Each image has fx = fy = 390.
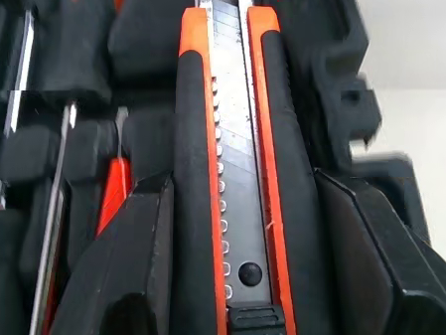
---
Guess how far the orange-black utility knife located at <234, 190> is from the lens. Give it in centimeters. Close to 9.2 cm.
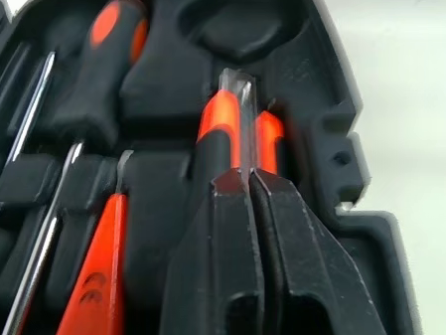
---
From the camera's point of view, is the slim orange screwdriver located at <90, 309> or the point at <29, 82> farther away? the point at <29, 82>
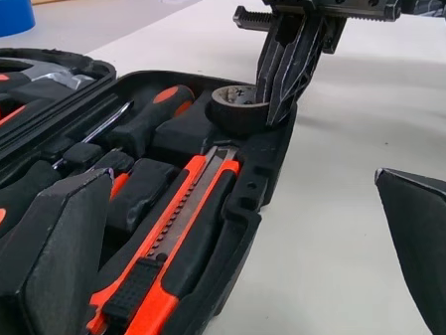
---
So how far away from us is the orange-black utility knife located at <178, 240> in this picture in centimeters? 17.2 cm or so.
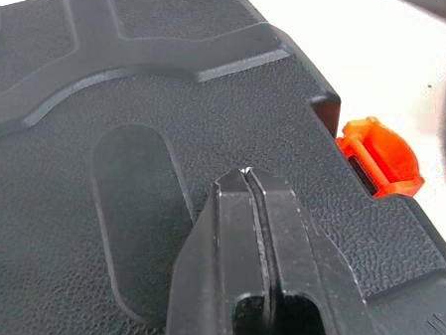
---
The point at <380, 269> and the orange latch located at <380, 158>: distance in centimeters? That's roughly 3.4 cm.
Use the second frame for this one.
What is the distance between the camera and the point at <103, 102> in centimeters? It's 14.4 cm away.
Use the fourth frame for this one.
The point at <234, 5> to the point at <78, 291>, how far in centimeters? Roughly 12.1 cm.
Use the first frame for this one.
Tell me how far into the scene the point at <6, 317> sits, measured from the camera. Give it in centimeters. 10.6 cm, roughly.
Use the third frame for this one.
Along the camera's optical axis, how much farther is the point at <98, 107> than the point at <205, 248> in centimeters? The point at <98, 107> is farther by 10.0 cm.
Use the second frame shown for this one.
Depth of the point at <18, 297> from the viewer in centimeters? Around 10.5 cm.
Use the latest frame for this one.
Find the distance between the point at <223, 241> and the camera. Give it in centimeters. Depth: 6.3 cm.
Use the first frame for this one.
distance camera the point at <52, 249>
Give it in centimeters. Roughly 11.1 cm from the viewpoint.
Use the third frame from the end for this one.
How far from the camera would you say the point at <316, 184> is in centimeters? It's 11.3 cm away.
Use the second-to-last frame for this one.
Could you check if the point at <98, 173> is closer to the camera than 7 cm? No
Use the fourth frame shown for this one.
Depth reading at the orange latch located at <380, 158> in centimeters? Roughly 11.1 cm from the viewpoint.
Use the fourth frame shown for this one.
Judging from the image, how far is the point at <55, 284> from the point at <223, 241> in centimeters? I get 4.7 cm.
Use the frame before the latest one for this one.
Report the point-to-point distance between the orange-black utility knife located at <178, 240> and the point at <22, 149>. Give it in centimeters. Close to 11.0 cm.
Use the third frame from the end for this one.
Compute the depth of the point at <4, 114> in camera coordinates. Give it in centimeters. Its depth is about 14.9 cm.
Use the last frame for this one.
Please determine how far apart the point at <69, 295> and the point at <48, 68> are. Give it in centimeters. Looks like 7.9 cm.
